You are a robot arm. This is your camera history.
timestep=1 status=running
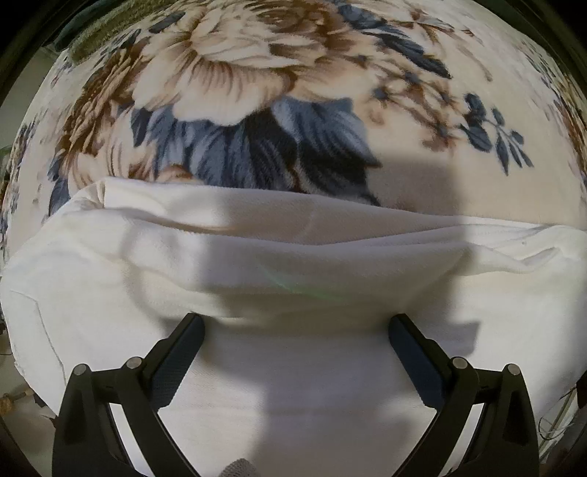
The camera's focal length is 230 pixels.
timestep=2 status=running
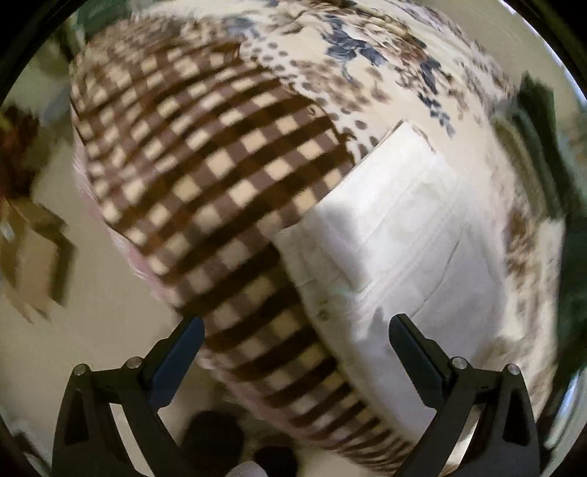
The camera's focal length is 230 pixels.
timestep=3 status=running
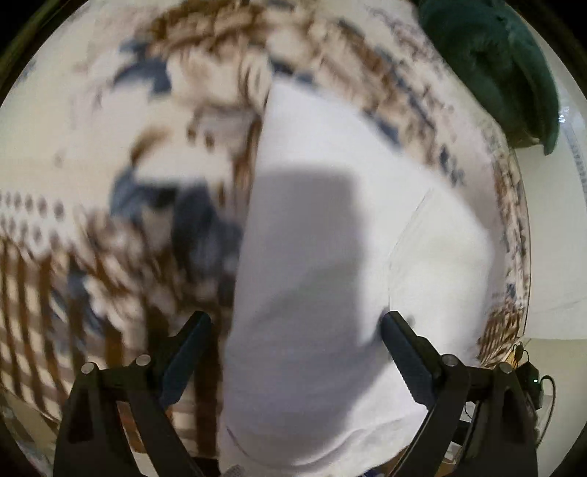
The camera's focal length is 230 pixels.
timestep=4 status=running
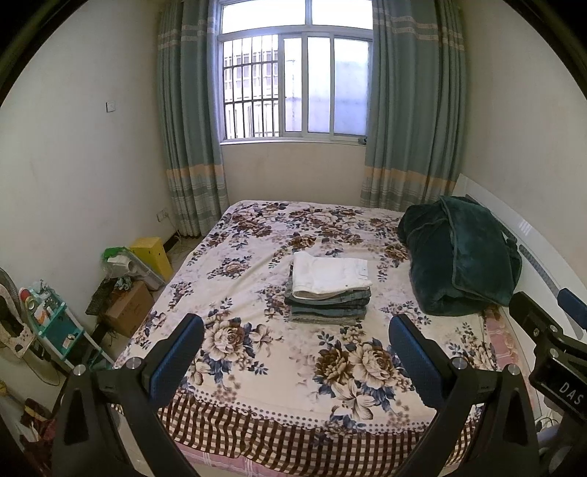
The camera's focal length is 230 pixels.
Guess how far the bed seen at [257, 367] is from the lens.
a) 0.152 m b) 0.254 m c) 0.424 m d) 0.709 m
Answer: d
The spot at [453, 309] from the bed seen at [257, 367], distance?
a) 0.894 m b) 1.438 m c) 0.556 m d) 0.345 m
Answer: a
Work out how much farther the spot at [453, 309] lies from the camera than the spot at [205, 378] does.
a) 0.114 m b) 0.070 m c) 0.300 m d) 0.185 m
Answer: d
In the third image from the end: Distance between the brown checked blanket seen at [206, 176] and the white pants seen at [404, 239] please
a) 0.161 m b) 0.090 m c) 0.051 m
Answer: a
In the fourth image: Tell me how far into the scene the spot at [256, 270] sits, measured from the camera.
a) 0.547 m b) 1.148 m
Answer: b
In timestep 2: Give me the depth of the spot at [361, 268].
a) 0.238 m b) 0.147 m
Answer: b
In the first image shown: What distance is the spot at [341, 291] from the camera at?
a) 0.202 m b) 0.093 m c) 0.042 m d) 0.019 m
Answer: b
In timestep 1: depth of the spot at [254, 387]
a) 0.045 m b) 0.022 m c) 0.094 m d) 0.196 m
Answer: c
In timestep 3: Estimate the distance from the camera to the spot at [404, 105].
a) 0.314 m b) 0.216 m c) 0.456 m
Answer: b
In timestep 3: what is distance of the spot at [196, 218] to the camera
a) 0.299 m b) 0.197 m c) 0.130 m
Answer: c
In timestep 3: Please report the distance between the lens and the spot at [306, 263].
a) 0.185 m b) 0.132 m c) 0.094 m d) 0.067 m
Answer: b
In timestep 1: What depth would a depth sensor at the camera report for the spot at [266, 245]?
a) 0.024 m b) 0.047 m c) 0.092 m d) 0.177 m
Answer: c
